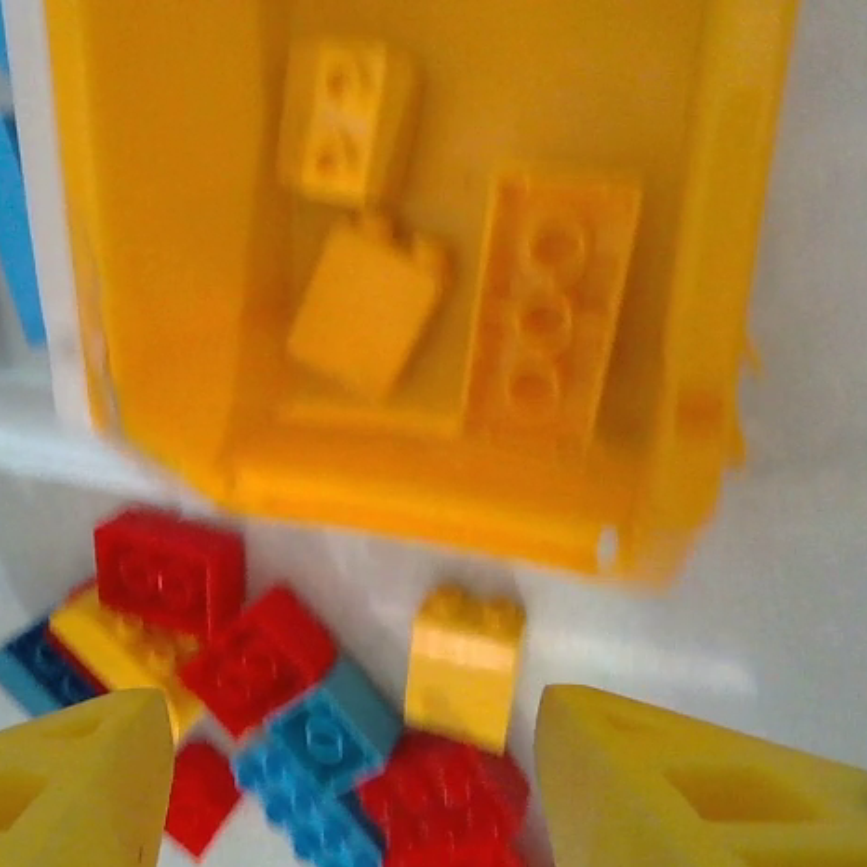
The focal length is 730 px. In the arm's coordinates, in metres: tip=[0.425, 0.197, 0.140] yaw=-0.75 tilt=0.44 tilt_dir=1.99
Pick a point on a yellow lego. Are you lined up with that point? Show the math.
Yellow lego: pixel (466, 646)
Going straight down, the gripper lands at: (491, 507)
Offset right in the image: about -0.011 m
Offset up in the image: about -0.056 m
Image right, in the arm's axes = (cos(yaw), sin(yaw)) = (cos(-0.75), sin(-0.75)) = (0.732, -0.682)
Image up, in the arm's axes = (-sin(yaw), cos(yaw)) = (0.682, 0.732)
Move = offset right * image right + offset up * image up = -0.011 * (0.732, -0.682) + (-0.056) * (0.682, 0.732) = (-0.046, -0.033) m
New position = tip + move = (0.425, 0.197) + (-0.046, -0.033) = (0.379, 0.164) m
Distance to move = sqrt((-0.046)^2 + (-0.033)^2) = 0.057 m
Lined up (within 0.02 m)? 0.057 >= 0.02, so no
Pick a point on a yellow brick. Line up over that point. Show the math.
Yellow brick: pixel (121, 652)
Going straight down, the gripper lands at: (491, 507)
Offset right in the image: about -0.129 m
Offset up in the image: about -0.078 m
Image right, in the arm's axes = (cos(yaw), sin(yaw)) = (cos(-0.75), sin(-0.75)) = (0.732, -0.682)
Image up, in the arm's axes = (-sin(yaw), cos(yaw)) = (0.682, 0.732)
Move = offset right * image right + offset up * image up = -0.129 * (0.732, -0.682) + (-0.078) * (0.682, 0.732) = (-0.148, 0.031) m
New position = tip + move = (0.425, 0.197) + (-0.148, 0.031) = (0.277, 0.228) m
Distance to move = sqrt((-0.148)^2 + 0.031^2) = 0.151 m
Already lined up (within 0.02 m)? 0.151 >= 0.02, so no
